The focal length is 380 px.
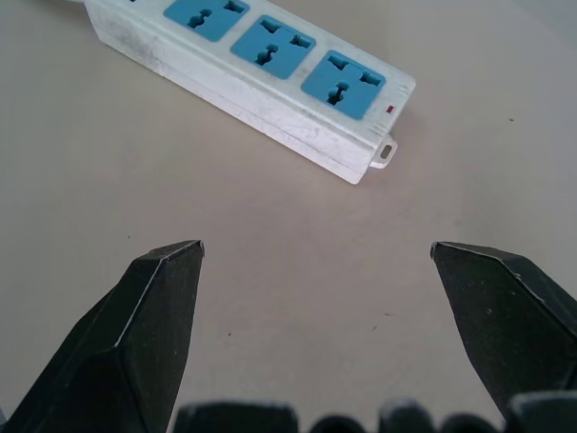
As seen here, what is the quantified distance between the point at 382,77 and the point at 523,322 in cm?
15.9

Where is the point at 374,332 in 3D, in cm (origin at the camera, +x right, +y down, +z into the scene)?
(4.0, 5.4, 17.6)

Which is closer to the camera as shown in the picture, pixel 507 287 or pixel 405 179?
pixel 507 287

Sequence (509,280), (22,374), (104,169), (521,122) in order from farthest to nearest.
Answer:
(521,122), (104,169), (22,374), (509,280)

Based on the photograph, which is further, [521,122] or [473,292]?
[521,122]

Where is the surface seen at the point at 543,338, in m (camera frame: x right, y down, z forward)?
(0.044, 0.021, 0.065)

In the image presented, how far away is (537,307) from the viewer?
66mm

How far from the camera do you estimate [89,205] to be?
0.18 m

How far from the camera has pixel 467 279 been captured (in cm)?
8.7

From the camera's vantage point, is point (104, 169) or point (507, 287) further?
point (104, 169)

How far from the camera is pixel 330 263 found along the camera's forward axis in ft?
0.62

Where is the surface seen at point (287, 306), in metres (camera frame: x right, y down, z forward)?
(-0.001, 0.042, 0.176)

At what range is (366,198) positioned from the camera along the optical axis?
20.6 centimetres

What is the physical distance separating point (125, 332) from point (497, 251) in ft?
0.25

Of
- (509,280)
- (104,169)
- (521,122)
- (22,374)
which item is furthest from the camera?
(521,122)

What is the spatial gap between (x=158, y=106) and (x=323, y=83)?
92 millimetres

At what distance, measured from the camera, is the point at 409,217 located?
0.676 feet

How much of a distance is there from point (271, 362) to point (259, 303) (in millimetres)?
27

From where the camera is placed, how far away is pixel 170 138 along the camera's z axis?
0.663 feet

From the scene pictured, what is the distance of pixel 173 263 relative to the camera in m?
0.08

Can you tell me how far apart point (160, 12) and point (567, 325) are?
0.22 metres

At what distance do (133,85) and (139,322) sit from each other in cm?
18.5

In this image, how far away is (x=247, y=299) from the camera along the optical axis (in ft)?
0.57
